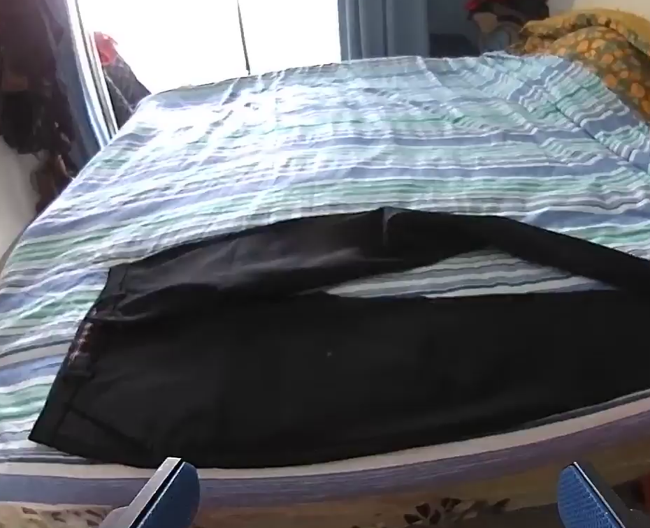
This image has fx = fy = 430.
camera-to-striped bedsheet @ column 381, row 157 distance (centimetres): 88.1
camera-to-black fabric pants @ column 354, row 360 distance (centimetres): 43.4
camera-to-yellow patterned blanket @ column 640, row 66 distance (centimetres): 92.8
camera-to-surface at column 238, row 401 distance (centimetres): 40.4
